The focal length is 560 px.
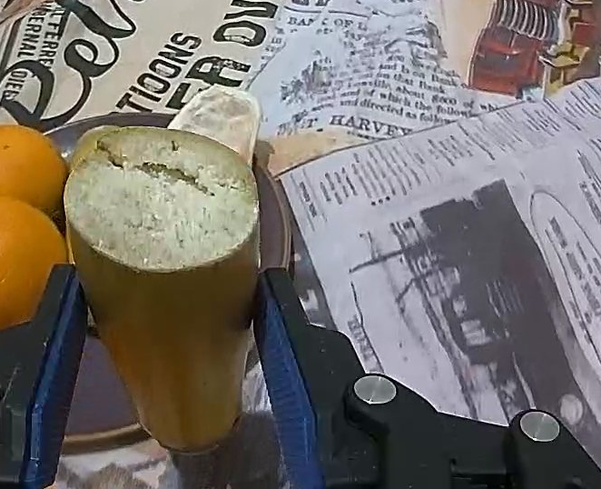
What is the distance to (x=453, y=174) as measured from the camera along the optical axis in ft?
0.936

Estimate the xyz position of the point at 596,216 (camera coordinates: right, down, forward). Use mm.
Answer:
(162, -8, 276)

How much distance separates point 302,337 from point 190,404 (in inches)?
1.96

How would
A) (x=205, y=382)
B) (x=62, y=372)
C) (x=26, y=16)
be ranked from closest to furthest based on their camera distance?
(x=62, y=372) → (x=205, y=382) → (x=26, y=16)

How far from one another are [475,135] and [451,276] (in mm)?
98

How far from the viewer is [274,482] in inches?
7.73

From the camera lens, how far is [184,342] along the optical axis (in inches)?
4.38

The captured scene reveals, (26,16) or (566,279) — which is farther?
(26,16)

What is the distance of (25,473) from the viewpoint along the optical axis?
0.216 feet

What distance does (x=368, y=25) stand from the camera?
0.405 meters

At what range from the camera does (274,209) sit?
10.35 inches

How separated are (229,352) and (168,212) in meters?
0.037

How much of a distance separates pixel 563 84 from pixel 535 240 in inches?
5.59

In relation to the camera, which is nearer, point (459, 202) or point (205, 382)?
point (205, 382)

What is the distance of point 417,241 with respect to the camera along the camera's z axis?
0.263 meters

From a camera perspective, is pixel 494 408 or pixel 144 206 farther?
pixel 494 408

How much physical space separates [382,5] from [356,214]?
0.754ft

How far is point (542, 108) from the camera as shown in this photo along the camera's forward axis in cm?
32.8

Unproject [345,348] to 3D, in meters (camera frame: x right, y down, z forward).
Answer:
(0.008, 0.018, 0.099)

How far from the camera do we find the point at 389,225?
0.269 m

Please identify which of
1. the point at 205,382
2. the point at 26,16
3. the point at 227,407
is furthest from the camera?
the point at 26,16

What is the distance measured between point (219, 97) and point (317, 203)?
0.248 feet

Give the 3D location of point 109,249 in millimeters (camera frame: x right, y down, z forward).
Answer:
(-33, 1, 95)
